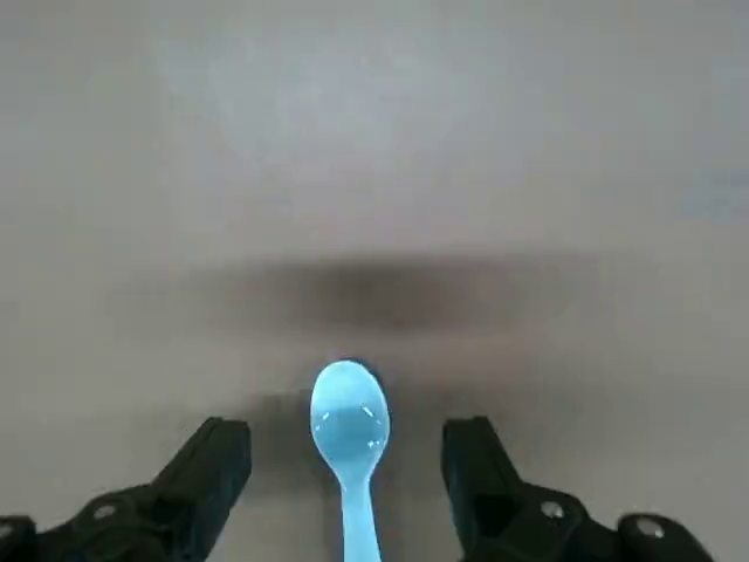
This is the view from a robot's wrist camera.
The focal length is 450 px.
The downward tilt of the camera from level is 79 degrees.
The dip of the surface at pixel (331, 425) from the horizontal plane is 13 degrees.
